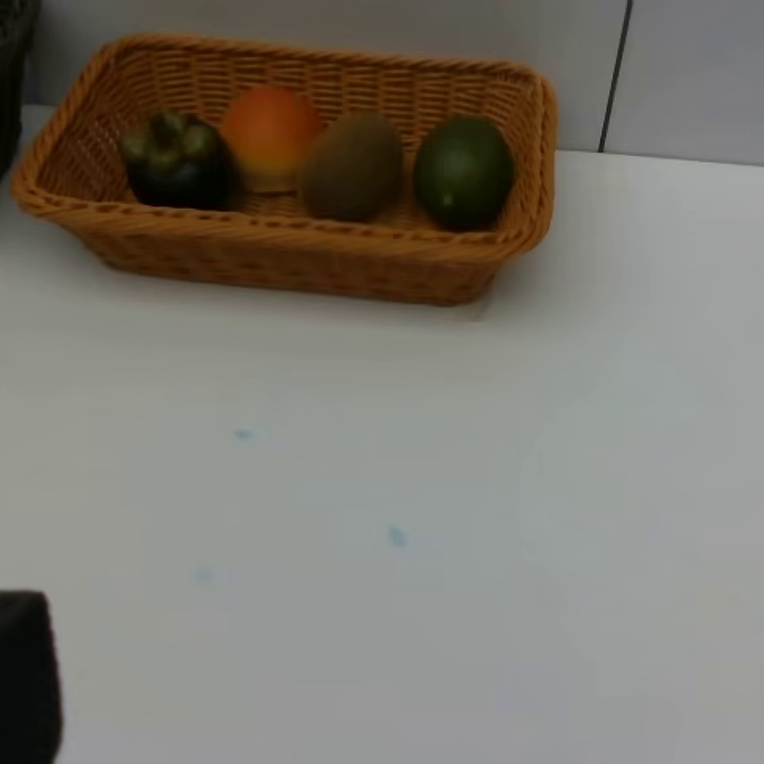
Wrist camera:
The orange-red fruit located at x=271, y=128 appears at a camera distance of 0.604 m.
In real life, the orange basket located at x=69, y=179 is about 0.296 m long.
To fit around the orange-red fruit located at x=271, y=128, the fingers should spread 0.057 m.
